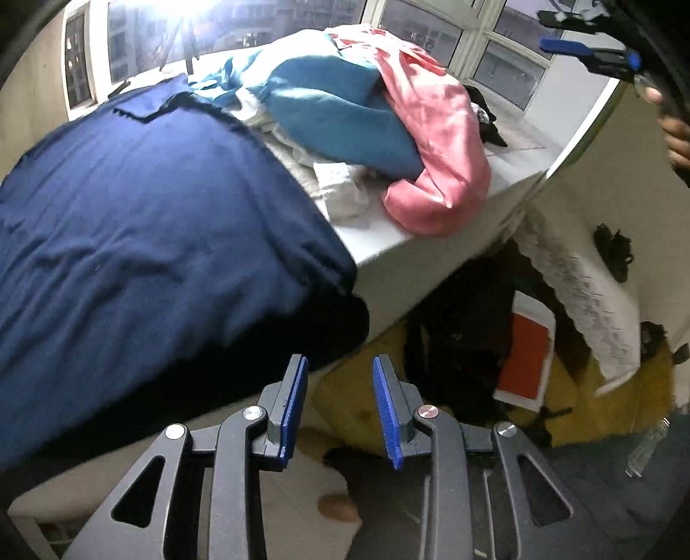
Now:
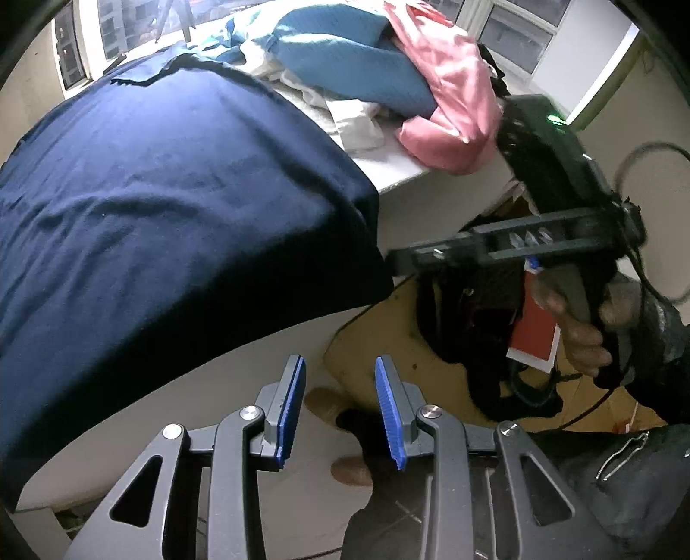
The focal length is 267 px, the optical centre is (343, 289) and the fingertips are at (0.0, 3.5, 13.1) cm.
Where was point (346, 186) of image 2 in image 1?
[326, 261]
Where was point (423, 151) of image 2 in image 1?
[406, 218]
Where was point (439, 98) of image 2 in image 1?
[425, 159]
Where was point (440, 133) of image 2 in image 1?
[424, 200]
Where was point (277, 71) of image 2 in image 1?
[270, 123]
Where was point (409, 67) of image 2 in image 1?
[397, 127]
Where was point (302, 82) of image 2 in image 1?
[293, 138]
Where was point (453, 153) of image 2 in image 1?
[437, 219]
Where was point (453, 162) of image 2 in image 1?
[436, 227]
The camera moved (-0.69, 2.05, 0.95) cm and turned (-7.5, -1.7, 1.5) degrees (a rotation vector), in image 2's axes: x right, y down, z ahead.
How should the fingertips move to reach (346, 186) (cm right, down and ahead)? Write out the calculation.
Same point in image 1: (326, 261)
Lens distortion: too large to triangulate
Depth ≈ 14.4 cm
Right of the camera ≈ 0.2 cm
Down from the camera ≈ -5.9 cm
From the fingertips = (right, down, depth) - fingertips = (0.2, -5.9, 14.4) - (0.0, 3.5, 13.1) = (0.2, -9.4, 1.3) cm
Is that point where the fingertips would close? no
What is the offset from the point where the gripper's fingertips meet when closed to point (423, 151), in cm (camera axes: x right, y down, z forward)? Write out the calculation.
Same point in image 1: (406, 218)
Lens distortion: too large to triangulate
Depth ≈ 15.6 cm
Right of the camera ≈ 5.4 cm
Down from the camera ≈ -9.3 cm
From the fingertips = (right, down, depth) - fingertips = (5.4, -9.3, 15.6) - (0.0, 3.5, 13.1) = (5.4, -12.8, 2.5) cm
Is that point where the fingertips would close? no
